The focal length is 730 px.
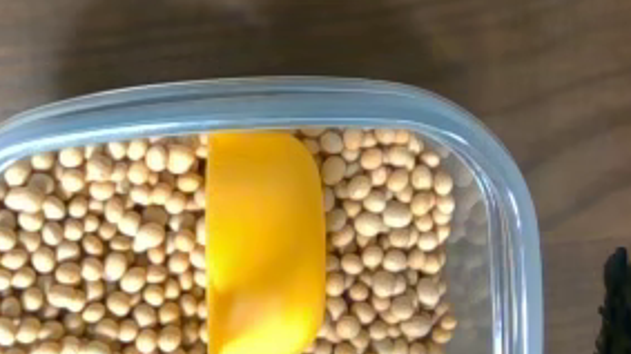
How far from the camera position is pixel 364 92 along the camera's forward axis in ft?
0.613

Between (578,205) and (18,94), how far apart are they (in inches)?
7.99

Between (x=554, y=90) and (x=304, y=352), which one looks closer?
(x=304, y=352)

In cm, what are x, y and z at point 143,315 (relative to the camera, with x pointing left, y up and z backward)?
(4.9, -3.9, -20.5)

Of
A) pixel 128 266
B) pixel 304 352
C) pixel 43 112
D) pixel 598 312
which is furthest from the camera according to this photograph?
pixel 598 312

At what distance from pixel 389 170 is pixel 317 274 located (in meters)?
0.037

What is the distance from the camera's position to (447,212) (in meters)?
0.221

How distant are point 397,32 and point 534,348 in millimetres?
109

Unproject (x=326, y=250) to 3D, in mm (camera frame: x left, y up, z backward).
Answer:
(-2, -21, -220)

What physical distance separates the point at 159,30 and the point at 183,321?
3.89 inches

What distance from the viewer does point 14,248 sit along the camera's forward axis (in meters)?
0.190

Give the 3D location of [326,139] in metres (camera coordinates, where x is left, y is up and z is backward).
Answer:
(-0.002, 0.011, -0.208)

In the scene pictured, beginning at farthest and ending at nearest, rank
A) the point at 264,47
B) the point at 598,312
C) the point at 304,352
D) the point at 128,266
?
the point at 598,312 → the point at 264,47 → the point at 304,352 → the point at 128,266

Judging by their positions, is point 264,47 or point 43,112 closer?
point 43,112

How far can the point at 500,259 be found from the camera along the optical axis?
20.3 cm

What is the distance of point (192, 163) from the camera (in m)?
0.200

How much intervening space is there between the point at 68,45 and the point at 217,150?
85 millimetres

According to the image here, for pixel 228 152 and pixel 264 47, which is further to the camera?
pixel 264 47

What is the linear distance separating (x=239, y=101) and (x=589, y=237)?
15.5 centimetres

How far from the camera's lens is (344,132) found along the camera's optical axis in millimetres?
208

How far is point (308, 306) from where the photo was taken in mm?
205

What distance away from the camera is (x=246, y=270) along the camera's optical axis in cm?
19.9

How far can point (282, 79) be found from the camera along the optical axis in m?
0.188
